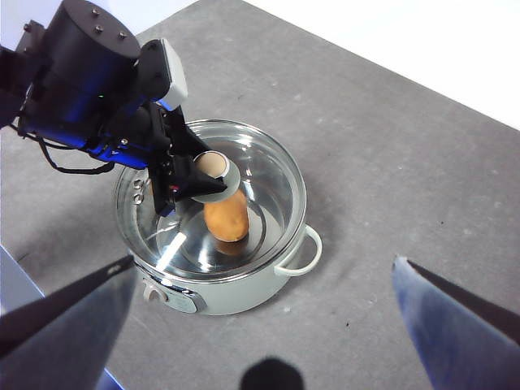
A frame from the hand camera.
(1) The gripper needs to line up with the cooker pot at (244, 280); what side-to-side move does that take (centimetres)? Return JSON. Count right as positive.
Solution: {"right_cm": -2.4}
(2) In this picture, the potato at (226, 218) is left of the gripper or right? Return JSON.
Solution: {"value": "left"}
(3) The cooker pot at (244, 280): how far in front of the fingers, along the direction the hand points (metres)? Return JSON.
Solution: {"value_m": 0.242}
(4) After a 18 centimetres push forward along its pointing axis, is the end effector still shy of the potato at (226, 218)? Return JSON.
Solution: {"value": true}
